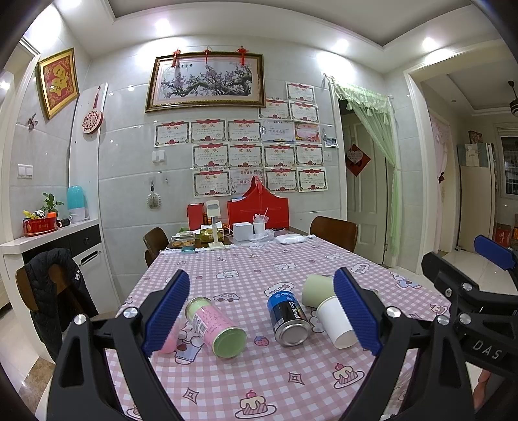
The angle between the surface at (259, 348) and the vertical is 90 deg.
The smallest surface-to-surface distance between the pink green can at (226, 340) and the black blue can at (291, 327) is 5 centimeters.
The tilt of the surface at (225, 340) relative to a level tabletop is 83 deg.
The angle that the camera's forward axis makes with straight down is 84 deg.
